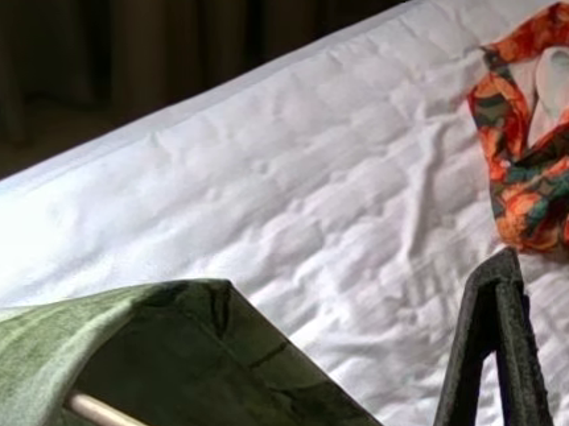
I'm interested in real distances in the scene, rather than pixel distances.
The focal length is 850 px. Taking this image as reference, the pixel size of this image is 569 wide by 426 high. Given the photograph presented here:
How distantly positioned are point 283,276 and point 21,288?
0.834ft

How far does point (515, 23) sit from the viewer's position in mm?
1231

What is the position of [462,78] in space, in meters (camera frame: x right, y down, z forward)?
(0.241, -0.183, 1.149)

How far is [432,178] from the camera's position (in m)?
1.039

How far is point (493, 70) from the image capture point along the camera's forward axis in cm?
113.8

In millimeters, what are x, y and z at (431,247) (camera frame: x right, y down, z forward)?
(170, 39, 978)

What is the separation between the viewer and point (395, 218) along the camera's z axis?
999 millimetres

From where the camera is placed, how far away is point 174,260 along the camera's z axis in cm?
95.0

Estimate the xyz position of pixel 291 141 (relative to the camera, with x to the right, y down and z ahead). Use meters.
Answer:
(0.013, -0.084, 1.065)

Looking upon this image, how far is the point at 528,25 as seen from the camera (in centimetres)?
115.2

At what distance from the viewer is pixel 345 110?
1.105 meters

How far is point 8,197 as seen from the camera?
0.997m

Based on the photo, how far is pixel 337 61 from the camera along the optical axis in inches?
45.79
